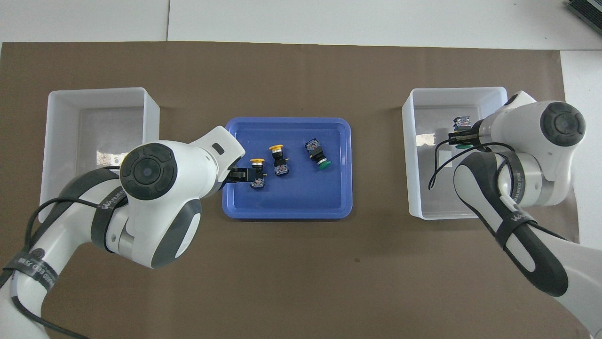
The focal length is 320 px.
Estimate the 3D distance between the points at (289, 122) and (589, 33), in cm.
91.4
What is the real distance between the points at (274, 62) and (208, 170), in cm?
52.3
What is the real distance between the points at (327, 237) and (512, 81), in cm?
69.1
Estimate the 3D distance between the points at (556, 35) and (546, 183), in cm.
67.8
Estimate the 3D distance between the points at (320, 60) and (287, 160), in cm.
31.1
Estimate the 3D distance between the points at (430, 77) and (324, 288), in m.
0.66
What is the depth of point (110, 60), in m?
0.93
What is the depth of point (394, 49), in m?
0.93
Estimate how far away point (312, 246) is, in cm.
85.4
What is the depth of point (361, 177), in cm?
88.4
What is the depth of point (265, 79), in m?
0.92
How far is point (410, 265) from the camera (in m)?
0.85
